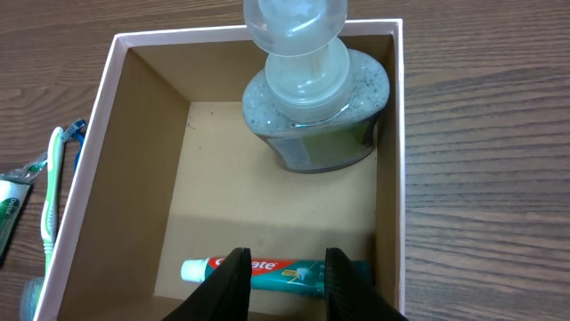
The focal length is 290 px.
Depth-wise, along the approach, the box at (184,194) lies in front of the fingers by 0.16 m.
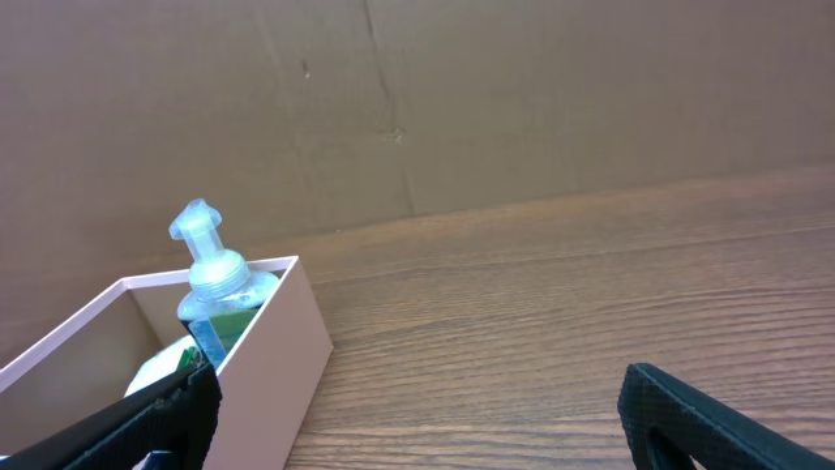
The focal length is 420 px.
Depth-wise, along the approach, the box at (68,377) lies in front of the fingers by 0.19 m.
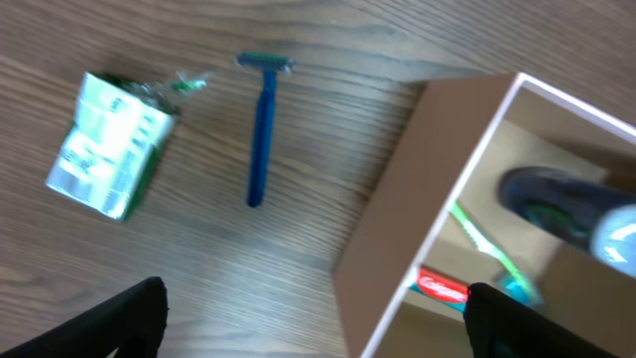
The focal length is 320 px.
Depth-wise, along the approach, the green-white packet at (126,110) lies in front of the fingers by 0.14 m.
